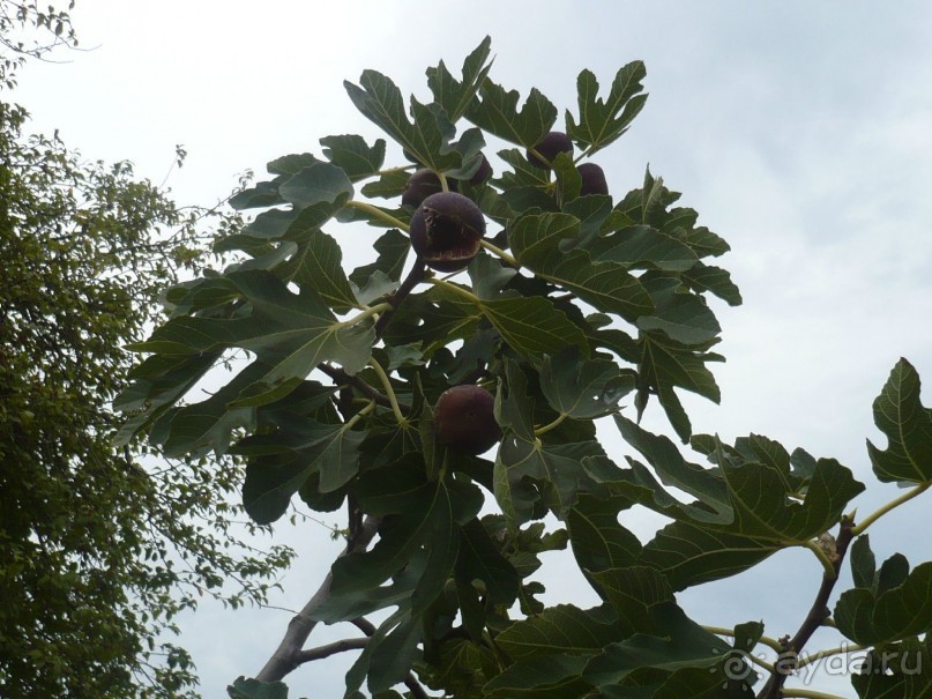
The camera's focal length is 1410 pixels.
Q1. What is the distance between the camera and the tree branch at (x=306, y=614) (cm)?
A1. 101.1

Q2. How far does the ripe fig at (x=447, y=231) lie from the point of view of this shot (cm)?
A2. 91.5

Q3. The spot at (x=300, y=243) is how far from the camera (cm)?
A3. 92.1

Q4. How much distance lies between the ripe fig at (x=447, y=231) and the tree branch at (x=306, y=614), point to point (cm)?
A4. 30.0

